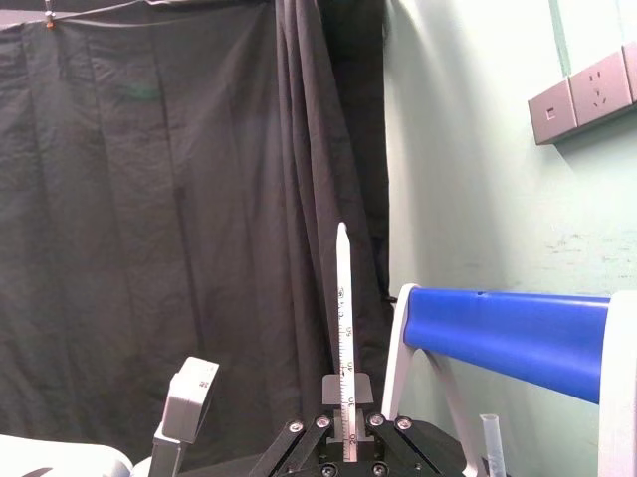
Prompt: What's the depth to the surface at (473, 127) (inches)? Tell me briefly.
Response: The camera is separated from the surface at (473, 127) by 36.3 inches.

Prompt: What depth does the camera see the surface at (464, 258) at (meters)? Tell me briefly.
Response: Relative to the camera, the surface at (464, 258) sits at a depth of 1.006 meters.

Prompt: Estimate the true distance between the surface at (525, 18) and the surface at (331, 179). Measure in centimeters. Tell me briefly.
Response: Between the surface at (525, 18) and the surface at (331, 179), the distance is 49.2 centimeters.

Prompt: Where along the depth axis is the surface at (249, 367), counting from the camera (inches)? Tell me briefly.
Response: The surface at (249, 367) appears at a camera distance of 45.4 inches.

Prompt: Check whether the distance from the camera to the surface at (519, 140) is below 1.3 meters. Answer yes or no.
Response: yes

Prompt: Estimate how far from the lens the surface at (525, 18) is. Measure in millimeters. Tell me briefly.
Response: The surface at (525, 18) appears at a camera distance of 746 millimeters.

